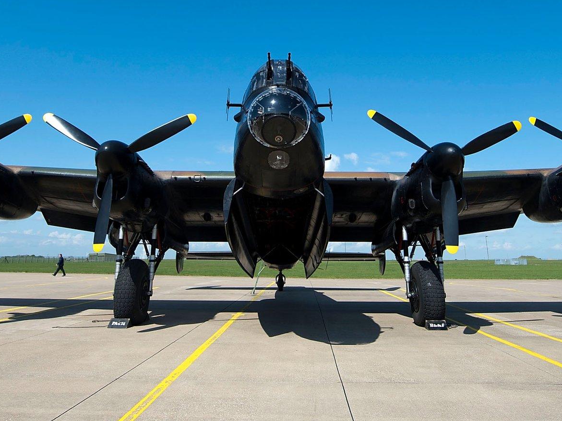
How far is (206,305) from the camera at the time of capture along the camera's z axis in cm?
1414

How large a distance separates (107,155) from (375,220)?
8.19 meters

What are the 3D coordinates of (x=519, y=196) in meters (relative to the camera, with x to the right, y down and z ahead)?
(6.77, -0.38, 11.53)

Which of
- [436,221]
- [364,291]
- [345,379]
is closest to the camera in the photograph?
[345,379]

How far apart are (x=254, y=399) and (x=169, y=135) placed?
643 centimetres

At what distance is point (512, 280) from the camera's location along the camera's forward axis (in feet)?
109

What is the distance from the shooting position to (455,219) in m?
8.50

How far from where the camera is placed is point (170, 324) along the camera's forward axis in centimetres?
987

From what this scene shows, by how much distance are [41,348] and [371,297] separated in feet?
46.8

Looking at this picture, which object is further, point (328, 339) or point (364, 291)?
point (364, 291)

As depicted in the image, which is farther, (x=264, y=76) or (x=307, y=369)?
(x=264, y=76)

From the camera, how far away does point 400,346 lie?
7392 millimetres

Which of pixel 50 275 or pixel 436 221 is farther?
pixel 50 275

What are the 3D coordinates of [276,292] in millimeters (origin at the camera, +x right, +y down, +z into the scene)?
(-219, 4166, 20427)

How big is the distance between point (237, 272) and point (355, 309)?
3109 cm

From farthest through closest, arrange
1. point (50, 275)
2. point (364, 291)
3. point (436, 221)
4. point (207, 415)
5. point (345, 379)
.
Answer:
point (50, 275) → point (364, 291) → point (436, 221) → point (345, 379) → point (207, 415)

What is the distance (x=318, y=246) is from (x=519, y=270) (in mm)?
54887

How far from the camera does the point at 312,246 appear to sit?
9708 millimetres

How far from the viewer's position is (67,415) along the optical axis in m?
3.99

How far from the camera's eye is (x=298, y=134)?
677 centimetres

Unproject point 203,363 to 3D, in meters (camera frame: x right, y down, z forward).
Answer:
(-1.18, 2.33, 6.07)

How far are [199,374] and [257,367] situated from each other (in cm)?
89

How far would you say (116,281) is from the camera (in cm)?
966
